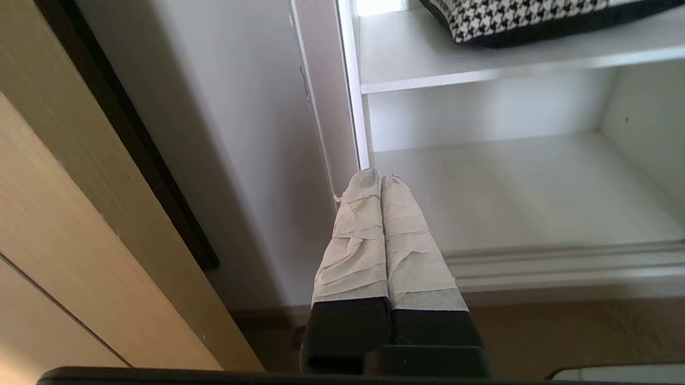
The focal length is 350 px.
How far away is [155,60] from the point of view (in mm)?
446

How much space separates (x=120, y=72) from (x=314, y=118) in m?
0.265

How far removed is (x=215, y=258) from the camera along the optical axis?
70.1 cm

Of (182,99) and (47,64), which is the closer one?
(47,64)

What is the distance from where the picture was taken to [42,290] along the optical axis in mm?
332

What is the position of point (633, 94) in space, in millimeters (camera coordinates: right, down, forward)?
(801, -286, 960)

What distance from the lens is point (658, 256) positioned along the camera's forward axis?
0.791 metres

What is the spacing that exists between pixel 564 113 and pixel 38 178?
128.4 cm

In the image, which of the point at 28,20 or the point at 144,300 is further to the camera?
the point at 144,300

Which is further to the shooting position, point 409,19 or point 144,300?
point 409,19

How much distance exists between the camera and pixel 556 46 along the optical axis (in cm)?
59.9

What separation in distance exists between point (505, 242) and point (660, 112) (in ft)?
1.680

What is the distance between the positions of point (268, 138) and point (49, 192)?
0.332m

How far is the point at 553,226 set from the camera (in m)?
0.886

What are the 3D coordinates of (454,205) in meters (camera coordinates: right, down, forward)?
(0.310, 0.024, 0.989)

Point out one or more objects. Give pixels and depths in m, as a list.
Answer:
- cushion (534,18): 0.565 m

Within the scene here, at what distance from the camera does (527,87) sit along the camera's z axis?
1.053 metres

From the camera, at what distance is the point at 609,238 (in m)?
0.840
